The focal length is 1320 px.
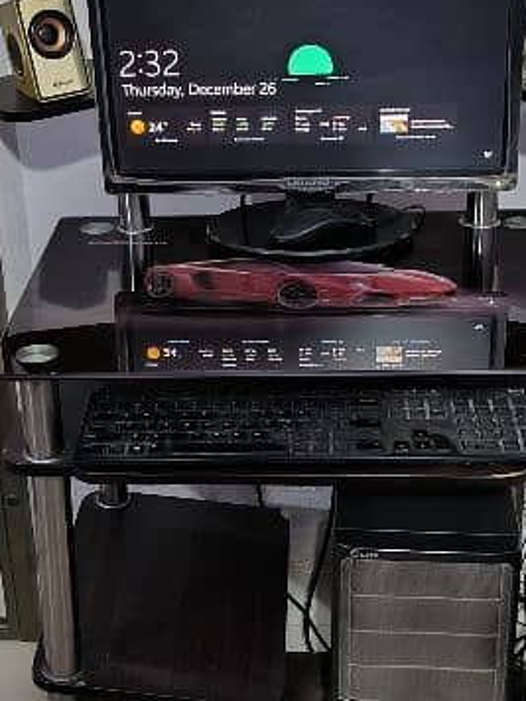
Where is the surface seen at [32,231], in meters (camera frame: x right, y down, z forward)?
(-0.35, -0.18, 2.03)

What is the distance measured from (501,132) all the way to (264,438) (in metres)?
0.51

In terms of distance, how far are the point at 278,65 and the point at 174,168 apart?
19 centimetres

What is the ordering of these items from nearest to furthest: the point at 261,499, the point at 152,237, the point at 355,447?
the point at 355,447 < the point at 152,237 < the point at 261,499

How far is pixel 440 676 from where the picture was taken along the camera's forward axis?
1.61 m

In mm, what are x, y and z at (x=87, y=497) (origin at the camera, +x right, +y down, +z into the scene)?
(-277, 232, 2077)

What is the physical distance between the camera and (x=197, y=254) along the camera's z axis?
176cm

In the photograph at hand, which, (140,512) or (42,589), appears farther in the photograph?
(140,512)

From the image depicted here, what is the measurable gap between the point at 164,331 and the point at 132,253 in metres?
0.25

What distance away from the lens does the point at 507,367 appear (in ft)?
4.81

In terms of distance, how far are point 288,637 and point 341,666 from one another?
0.66 metres

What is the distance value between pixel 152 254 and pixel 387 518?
491 mm

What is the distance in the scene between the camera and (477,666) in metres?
1.59

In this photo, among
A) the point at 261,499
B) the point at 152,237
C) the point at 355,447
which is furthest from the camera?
the point at 261,499

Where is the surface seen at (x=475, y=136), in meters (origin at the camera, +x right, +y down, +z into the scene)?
(0.27, -0.27, 1.67)

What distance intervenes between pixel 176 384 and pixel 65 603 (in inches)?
12.1

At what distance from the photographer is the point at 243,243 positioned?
172 cm

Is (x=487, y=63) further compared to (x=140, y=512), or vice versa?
(x=140, y=512)

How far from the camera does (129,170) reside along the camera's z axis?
67.3 inches

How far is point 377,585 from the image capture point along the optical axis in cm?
156

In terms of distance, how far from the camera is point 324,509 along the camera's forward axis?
7.29 ft

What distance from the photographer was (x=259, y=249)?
5.55 feet

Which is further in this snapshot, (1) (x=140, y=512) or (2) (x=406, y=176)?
(1) (x=140, y=512)
